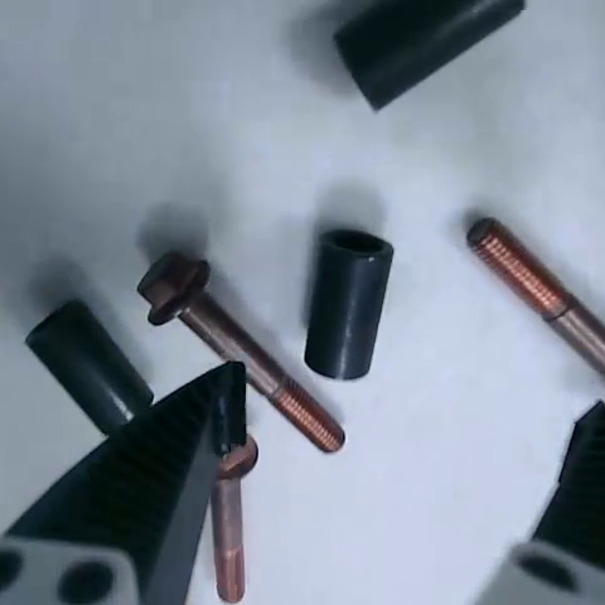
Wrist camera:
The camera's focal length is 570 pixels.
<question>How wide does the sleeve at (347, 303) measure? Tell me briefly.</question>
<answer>My estimate is 16 mm.</answer>
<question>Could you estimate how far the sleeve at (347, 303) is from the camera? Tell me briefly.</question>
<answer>129 mm from the camera.</answer>
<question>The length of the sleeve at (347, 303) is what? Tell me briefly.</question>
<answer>It measures roughly 36 mm.</answer>
